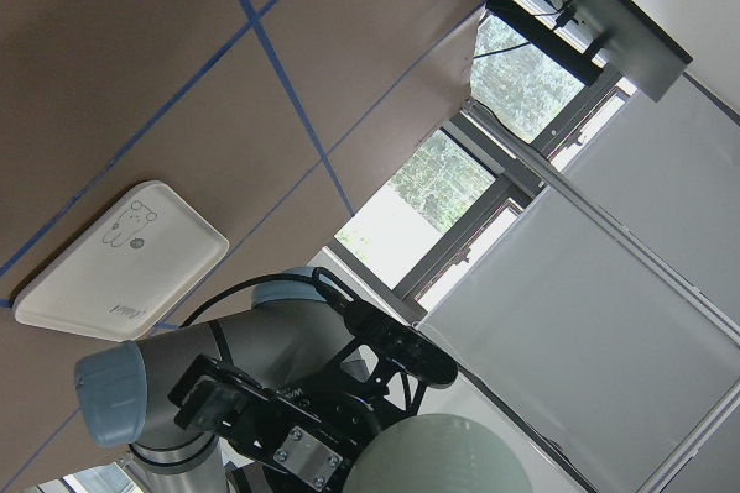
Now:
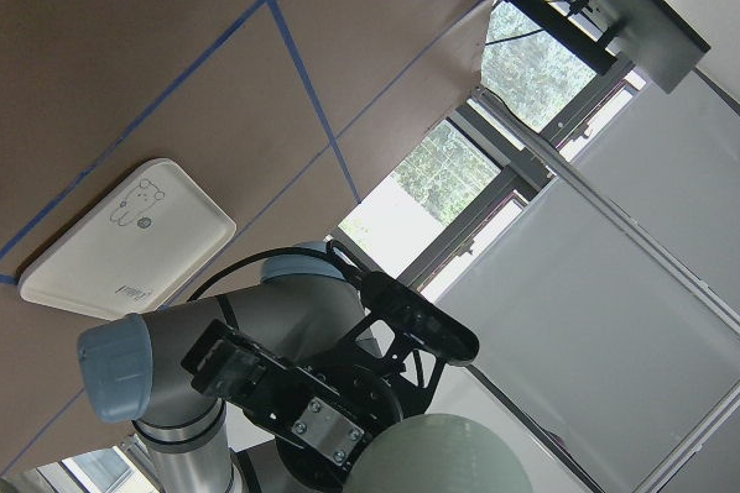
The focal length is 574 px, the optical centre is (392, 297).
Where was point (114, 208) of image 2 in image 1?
[106, 230]
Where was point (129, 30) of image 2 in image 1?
[117, 59]
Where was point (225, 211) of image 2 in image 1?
[218, 230]
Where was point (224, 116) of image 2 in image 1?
[214, 138]
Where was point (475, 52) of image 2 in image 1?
[464, 66]
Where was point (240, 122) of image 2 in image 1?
[230, 143]
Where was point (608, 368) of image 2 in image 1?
[606, 374]
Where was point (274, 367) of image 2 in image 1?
[255, 399]
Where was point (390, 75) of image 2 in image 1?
[379, 92]
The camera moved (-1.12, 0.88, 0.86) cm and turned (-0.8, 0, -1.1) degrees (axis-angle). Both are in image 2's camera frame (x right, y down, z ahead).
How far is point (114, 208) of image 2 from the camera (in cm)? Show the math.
Same point in image 1: (106, 230)
Lens distortion: small
Without the rotation = (106, 230) rotated by (0.8, 0, 1.1) degrees = (107, 216)
Parallax in y = 216 - 208 = 8 px, too small to triangulate
Depth by eye ≈ 64.2 cm
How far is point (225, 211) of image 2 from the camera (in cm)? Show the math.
Same point in image 1: (218, 230)
Lens distortion: small
Without the rotation = (218, 230) rotated by (0.8, 0, 1.1) degrees = (219, 219)
Parallax in y = 219 - 211 = 8 px, too small to triangulate
Depth by eye ≈ 86.9 cm
